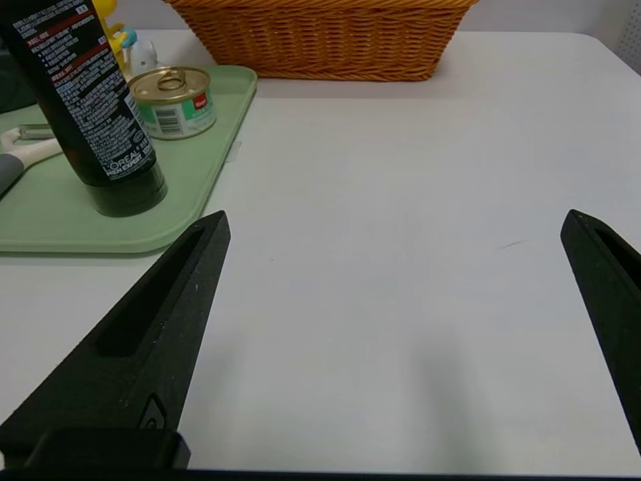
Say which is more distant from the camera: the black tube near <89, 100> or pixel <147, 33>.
Pixel <147, 33>.
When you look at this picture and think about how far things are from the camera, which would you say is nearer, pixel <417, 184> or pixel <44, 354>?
Pixel <44, 354>.
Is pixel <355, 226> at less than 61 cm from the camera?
Yep.
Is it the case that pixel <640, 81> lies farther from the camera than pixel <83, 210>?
Yep.
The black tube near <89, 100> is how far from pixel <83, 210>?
8.1 cm.
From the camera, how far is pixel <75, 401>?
7.1 cm.
